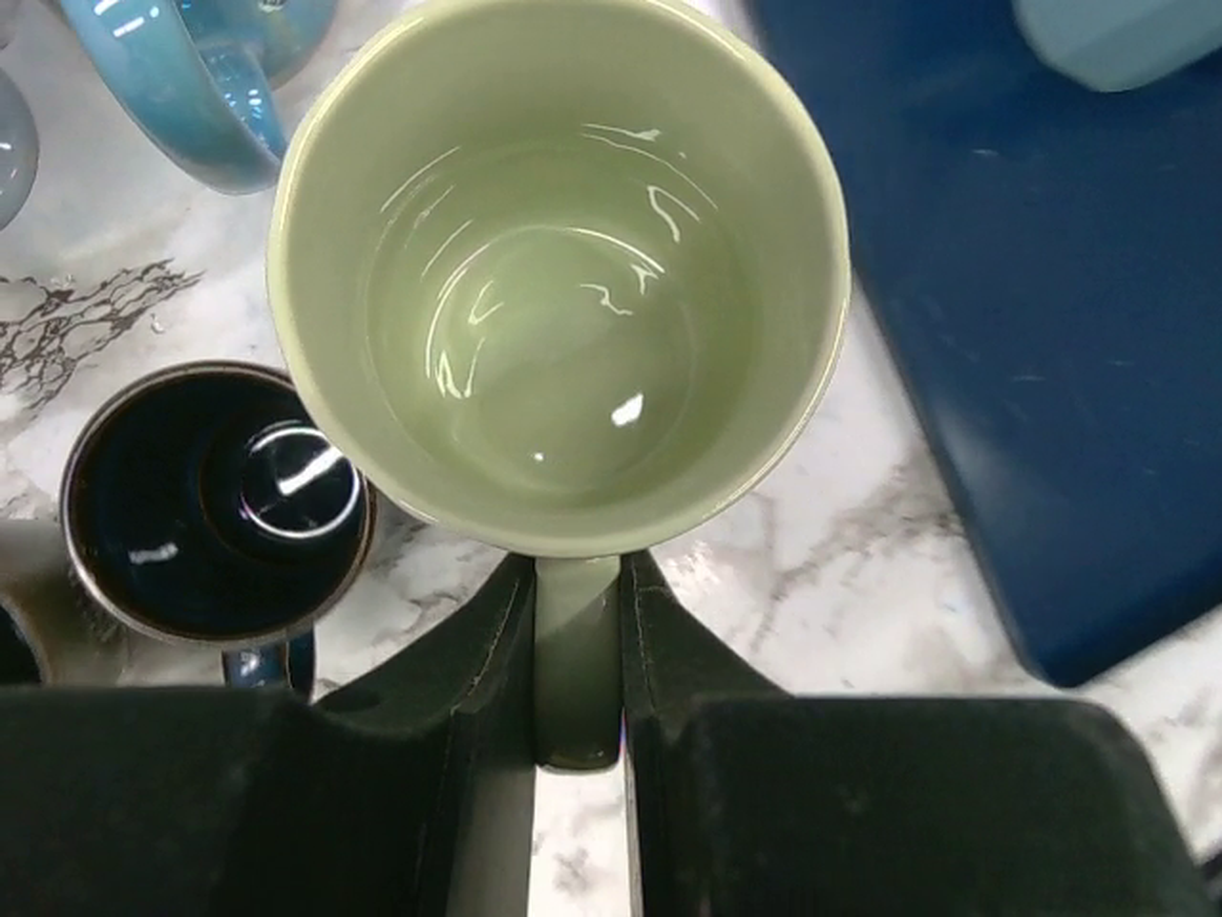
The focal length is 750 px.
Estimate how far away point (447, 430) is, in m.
0.152
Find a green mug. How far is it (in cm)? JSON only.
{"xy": [558, 249], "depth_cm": 15.9}
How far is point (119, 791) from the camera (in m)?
0.032
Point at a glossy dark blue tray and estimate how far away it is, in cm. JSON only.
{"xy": [1037, 214], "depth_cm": 27.6}
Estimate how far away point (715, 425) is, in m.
0.147
